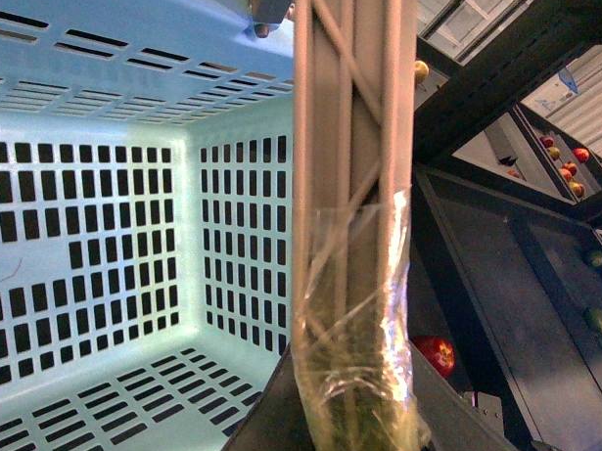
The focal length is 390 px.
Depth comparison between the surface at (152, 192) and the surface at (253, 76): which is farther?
The surface at (152, 192)
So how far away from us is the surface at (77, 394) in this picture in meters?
0.283 metres
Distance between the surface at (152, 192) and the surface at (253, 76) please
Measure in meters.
0.164 metres
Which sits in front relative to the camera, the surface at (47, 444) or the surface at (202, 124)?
The surface at (47, 444)
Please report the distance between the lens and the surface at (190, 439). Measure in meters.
0.255 metres
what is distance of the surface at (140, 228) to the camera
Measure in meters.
0.326 metres
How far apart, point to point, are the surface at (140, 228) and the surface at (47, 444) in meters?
0.162 metres
